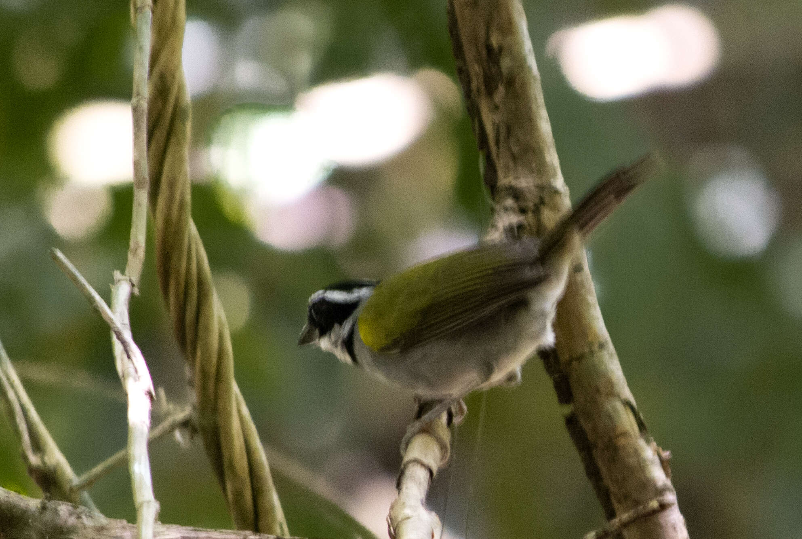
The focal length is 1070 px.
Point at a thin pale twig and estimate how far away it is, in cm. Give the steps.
Location: (123, 452)
Endpoints: (72, 488), (191, 411)
Size in pixels = √((191 - 72)² + (488 - 411)²) = 142 px
Real size ≈ 4.7 cm
Depth = focal length × real size / size in pixels = 1070 × 4.7 / 142 = 35.4 cm
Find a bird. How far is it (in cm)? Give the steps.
Location: (462, 308)
Endpoints: (349, 363), (654, 166)
Size in pixels = √((654 - 349)² + (363 - 166)²) = 363 px
Real size ≈ 14.4 cm
Depth = focal length × real size / size in pixels = 1070 × 14.4 / 363 = 42.4 cm
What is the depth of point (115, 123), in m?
0.51
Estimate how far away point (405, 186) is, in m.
0.55
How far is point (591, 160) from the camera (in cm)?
47.6
